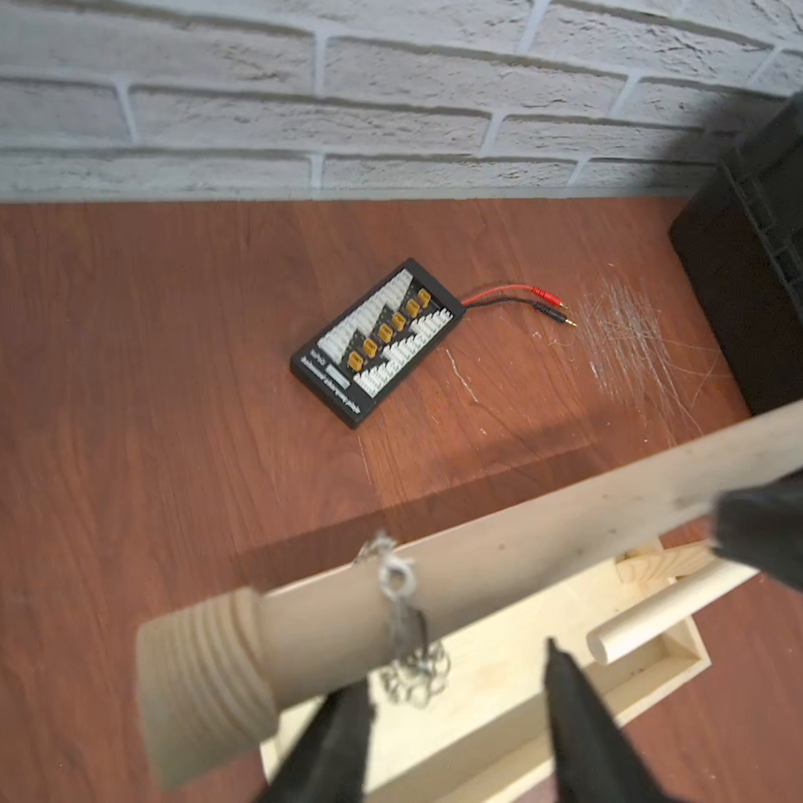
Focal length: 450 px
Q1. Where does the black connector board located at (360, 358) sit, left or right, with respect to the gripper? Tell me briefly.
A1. Looks like left.

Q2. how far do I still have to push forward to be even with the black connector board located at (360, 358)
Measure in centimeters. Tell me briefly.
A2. 26.8cm ahead.

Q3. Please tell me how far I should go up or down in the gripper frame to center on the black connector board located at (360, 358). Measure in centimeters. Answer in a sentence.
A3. Go 3.4cm down.

